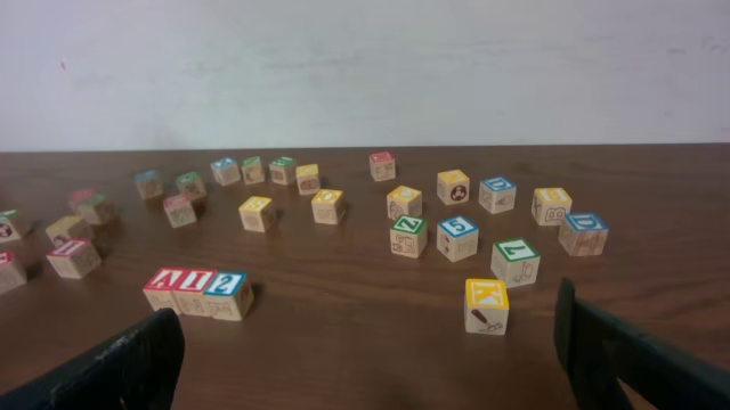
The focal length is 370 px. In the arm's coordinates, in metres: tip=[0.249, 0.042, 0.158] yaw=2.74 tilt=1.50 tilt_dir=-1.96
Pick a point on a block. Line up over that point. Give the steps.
Block: pixel (485, 296)
Going straight down, the gripper lands: below the picture
Offset right in the picture ≈ 0.082 m
Offset up in the picture ≈ 0.151 m
Picture right, in the arm's axes = (cos(yaw), sin(yaw)) = (cos(2.74), sin(2.74)) = (-0.920, 0.391)
Picture up, in the arm's axes = (-sin(yaw), cos(yaw)) = (-0.391, -0.920)
Move = offset right × picture right + offset up × picture up = 0.082 × (-0.920, 0.391) + 0.151 × (-0.391, -0.920) = (-0.134, -0.107) m
Target = tip + move = (0.249, 0.042) + (-0.134, -0.107) = (0.115, -0.065) m
Length of the move = √((-0.134)² + (-0.107)²) = 0.171 m
Lined up to begin with (within 0.02 m)? 0.171 ≥ 0.02, so no
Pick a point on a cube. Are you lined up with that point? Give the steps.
Cube: pixel (457, 234)
Going straight down, the gripper lands: below the picture
Offset right in the picture ≈ 0.078 m
Offset up in the picture ≈ 0.232 m
Picture right, in the arm's axes = (cos(yaw), sin(yaw)) = (cos(2.74), sin(2.74)) = (-0.920, 0.391)
Picture up, in the arm's axes = (-sin(yaw), cos(yaw)) = (-0.391, -0.920)
Move = offset right × picture right + offset up × picture up = 0.078 × (-0.920, 0.391) + 0.232 × (-0.391, -0.920) = (-0.162, -0.183) m
Target = tip + move = (0.249, 0.042) + (-0.162, -0.183) = (0.087, -0.141) m
Length of the move = √((-0.162)² + (-0.183)²) = 0.244 m
Lined up (within 0.02 m)? 0.244 ≥ 0.02, so no
